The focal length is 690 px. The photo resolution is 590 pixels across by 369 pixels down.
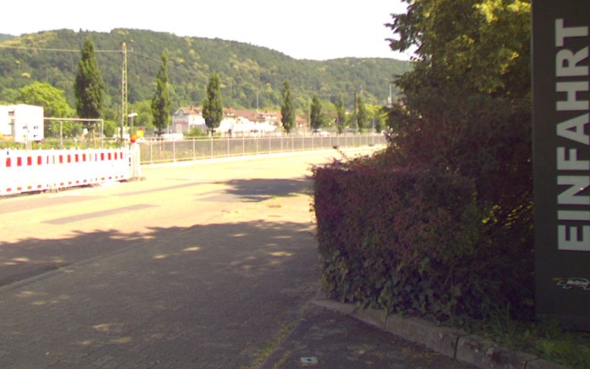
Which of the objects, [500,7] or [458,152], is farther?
[500,7]

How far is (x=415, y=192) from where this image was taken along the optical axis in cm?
495

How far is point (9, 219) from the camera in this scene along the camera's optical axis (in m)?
12.3

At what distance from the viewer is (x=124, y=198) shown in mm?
16624

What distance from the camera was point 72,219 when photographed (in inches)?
486

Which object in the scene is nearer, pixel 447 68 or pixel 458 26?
pixel 447 68

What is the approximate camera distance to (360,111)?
78773 millimetres

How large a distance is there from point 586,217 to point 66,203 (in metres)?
12.3

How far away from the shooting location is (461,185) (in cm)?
483

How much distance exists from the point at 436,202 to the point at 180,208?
34.5 feet

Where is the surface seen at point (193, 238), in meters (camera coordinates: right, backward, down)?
(-1.51, -10.09, 0.77)

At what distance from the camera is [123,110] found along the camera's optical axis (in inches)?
2288

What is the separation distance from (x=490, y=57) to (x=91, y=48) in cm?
2238

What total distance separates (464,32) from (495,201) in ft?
42.1

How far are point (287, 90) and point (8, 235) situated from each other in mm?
49423

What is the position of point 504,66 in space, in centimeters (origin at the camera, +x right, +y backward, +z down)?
(433, -1509, -244)

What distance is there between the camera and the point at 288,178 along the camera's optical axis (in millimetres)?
24470

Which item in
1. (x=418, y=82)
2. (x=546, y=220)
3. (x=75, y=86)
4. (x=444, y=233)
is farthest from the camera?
(x=75, y=86)

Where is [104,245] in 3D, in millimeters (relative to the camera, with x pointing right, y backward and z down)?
(-2833, -10021, 882)

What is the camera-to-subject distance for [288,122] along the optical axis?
5930cm

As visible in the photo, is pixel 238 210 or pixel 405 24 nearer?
pixel 238 210

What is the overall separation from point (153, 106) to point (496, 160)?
3541cm

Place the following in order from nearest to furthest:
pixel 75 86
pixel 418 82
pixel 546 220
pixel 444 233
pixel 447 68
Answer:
1. pixel 444 233
2. pixel 546 220
3. pixel 447 68
4. pixel 418 82
5. pixel 75 86
